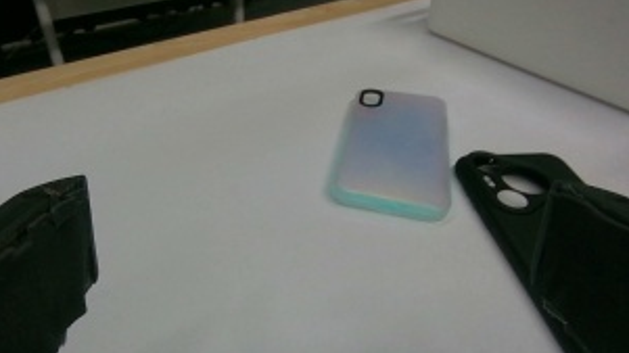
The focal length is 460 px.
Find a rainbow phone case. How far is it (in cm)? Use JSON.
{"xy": [389, 176], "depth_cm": 29.8}
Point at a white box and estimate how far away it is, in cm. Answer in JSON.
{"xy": [592, 17], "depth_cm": 37.0}
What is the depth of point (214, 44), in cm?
53.0
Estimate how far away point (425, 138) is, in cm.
33.1
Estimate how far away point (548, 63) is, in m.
0.413
